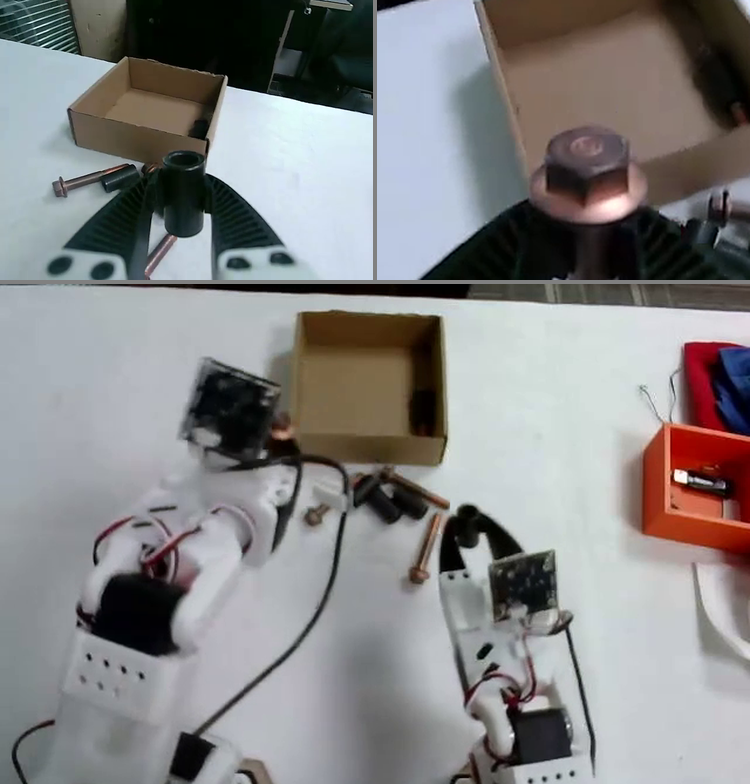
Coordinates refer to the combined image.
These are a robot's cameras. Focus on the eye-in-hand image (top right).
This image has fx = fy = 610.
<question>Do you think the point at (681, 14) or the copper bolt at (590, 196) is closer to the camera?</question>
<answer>The copper bolt at (590, 196).</answer>
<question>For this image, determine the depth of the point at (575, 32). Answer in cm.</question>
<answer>I'd estimate 45.3 cm.</answer>
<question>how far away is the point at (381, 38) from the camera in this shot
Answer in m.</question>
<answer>The camera is 0.488 m from the point at (381, 38).</answer>
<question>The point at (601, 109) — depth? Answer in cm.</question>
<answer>That's 40.8 cm.</answer>
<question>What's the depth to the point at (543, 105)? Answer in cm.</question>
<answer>41.9 cm, roughly.</answer>
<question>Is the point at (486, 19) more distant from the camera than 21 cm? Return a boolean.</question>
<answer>true</answer>
